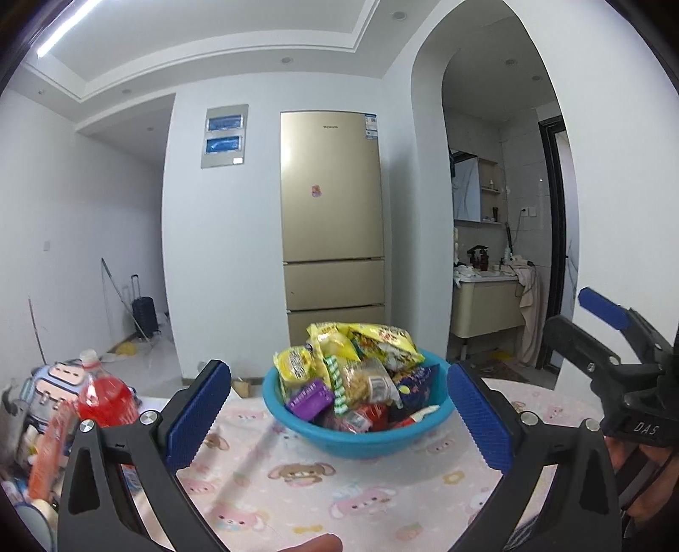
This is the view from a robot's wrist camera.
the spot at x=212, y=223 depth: 1.63 meters.
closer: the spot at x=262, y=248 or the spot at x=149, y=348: The spot at x=262, y=248.
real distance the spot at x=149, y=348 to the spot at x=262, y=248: 2.02 meters.
